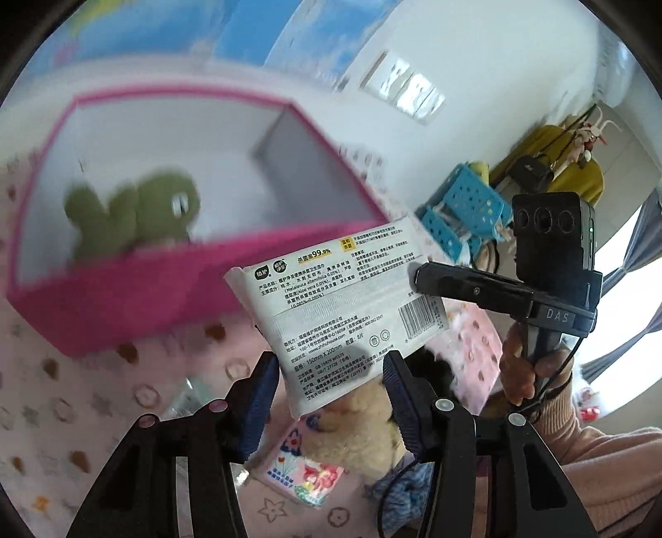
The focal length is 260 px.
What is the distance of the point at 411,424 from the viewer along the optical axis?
72 mm

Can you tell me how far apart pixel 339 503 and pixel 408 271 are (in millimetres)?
193

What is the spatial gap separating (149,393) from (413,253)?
207mm

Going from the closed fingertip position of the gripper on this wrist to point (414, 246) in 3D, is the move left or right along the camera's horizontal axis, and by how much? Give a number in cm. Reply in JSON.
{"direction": "right", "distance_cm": 5.2}

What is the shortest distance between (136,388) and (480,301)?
0.24m

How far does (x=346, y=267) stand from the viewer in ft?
0.44

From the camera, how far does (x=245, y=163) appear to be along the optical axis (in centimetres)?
31.5

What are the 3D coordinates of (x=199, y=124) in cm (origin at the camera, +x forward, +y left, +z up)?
(23.5, 16.4, 20.6)

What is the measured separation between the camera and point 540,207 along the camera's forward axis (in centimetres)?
14.4

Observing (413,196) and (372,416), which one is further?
(413,196)

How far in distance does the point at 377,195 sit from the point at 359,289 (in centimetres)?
41.1

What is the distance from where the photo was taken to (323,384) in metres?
0.12

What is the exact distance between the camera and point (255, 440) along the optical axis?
0.232ft

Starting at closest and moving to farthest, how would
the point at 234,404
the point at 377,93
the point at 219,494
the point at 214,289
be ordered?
the point at 219,494 → the point at 234,404 → the point at 214,289 → the point at 377,93

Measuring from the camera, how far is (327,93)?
31.8 centimetres

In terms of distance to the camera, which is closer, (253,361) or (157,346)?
(157,346)

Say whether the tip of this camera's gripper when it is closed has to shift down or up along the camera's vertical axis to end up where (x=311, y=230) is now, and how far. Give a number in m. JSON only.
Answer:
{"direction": "up", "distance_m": 0.073}

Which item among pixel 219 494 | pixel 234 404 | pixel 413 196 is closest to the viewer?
pixel 219 494

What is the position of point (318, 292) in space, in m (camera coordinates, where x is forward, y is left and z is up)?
(0.125, 0.006, -0.001)

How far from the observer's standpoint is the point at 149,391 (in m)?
0.14

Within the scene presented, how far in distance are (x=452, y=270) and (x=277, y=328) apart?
0.342 ft

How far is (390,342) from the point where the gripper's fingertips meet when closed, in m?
0.03

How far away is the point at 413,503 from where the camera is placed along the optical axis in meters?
0.16

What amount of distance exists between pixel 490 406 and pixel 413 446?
139.6 cm

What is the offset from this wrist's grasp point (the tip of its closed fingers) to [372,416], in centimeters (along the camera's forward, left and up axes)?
(3.7, -3.0, -5.6)

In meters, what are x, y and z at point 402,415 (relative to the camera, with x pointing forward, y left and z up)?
(0.082, -0.025, -0.045)
